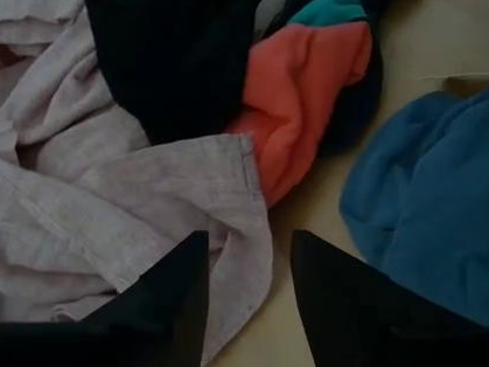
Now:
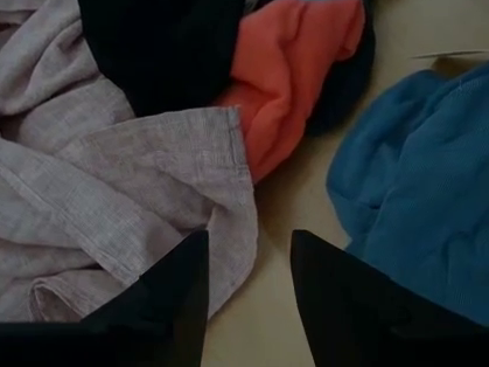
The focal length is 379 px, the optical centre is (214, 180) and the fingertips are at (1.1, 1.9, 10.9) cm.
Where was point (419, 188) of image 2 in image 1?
[433, 211]
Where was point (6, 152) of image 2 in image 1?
[25, 181]
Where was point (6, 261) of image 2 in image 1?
[27, 288]
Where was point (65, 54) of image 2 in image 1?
[82, 84]
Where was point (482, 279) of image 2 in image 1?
out of view
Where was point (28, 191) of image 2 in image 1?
[47, 219]
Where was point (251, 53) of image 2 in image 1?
[261, 80]
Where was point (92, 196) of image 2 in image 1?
[110, 223]
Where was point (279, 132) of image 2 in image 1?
[291, 157]
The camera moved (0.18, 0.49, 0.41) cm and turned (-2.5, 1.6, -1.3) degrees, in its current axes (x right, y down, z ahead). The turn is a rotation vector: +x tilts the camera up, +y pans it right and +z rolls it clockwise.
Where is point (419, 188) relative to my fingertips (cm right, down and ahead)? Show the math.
Same point in image 1: (433, 211)
Lens distortion: small
Without the rotation = (433, 211) rotated by (2.5, -1.6, 1.3) degrees = (418, 199)
Disparity in y = 199 - 188 = 11 px
Pixels from centre = 199 - 180 = 19 px
Depth = (focal length * move down - pixels from centre * move ahead) / disparity = (379 * 0.49 - 19 * 0.41) / 11 = (185.71 - 7.79) / 11 = 177.92 / 11 = 16.2 cm
Right of the camera = (x - centre x) * depth / focal length = (419 - 214) * 16.2 / 379 = 8.8 cm
Down from the camera = (y - centre y) * depth / focal length = (188 - 180) * 16.2 / 379 = 0.3 cm
From the fingertips = (right, down, depth) - fingertips = (8.8, 0.3, 16.2) - (1.1, 1.9, 10.9) = (7.7, -1.6, 5.3) cm
Between the fingers? no
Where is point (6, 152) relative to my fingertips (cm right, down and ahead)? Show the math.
Same point in image 1: (25, 181)
Lens distortion: small
Without the rotation = (25, 181) rotated by (2.5, -1.6, 1.3) degrees = (12, 160)
Disparity in y = 160 - 152 = 8 px, too small to triangulate
Depth by eye ≈ 23.1 cm
Right of the camera = (x - centre x) * depth / focal length = (6 - 214) * 23.1 / 379 = -12.7 cm
Down from the camera = (y - centre y) * depth / focal length = (152 - 180) * 23.1 / 379 = -1.7 cm
From the fingertips = (right, down, depth) - fingertips = (-12.7, -1.7, 23.1) - (1.1, 1.9, 10.9) = (-13.8, -3.6, 12.2) cm
Between the fingers? no
